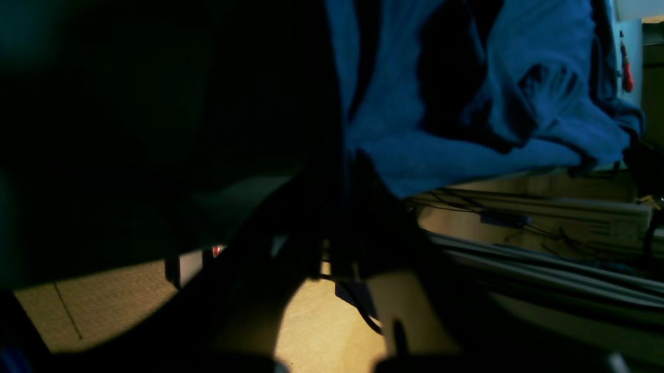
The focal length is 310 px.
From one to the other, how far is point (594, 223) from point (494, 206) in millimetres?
293

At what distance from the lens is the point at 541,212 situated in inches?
37.21

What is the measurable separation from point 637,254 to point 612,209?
12.2cm

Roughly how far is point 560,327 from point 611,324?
0.034 metres

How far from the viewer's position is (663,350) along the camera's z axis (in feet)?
0.667

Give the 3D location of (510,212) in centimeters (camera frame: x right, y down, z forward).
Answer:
(60.7, 8.8, 102.9)

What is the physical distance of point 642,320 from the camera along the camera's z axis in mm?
210

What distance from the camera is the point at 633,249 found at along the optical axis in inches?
29.29

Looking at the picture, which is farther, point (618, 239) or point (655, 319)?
point (618, 239)

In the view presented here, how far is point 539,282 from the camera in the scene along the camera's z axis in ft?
0.828

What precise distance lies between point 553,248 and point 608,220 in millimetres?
187

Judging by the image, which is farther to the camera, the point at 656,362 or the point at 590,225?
the point at 590,225

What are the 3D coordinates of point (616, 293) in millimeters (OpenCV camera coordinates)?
(217, 81, 225)

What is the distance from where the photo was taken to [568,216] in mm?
879

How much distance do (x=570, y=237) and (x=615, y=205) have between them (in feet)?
0.494

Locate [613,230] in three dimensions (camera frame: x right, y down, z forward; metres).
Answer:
(0.736, 0.115, 0.781)

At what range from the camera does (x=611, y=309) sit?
8.72 inches

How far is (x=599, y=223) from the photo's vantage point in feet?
2.649

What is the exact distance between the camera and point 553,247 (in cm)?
93.5

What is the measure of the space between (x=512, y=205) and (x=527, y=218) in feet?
0.204
